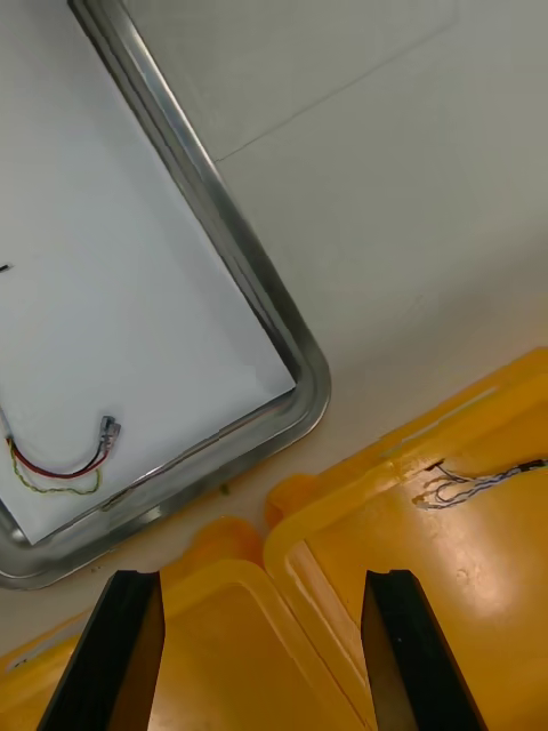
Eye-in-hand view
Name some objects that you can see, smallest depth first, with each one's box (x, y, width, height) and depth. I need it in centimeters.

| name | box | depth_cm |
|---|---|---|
| white paper sheet | [0, 0, 295, 543] | 29.1 |
| metal tray | [0, 0, 330, 589] | 29.6 |
| red and black wire | [0, 408, 121, 73] | 30.3 |
| blue and white wire | [416, 460, 132, 51] | 32.9 |
| yellow plastic bin | [0, 527, 364, 204] | 33.6 |
| yellow plastic bin | [265, 350, 283, 381] | 34.0 |

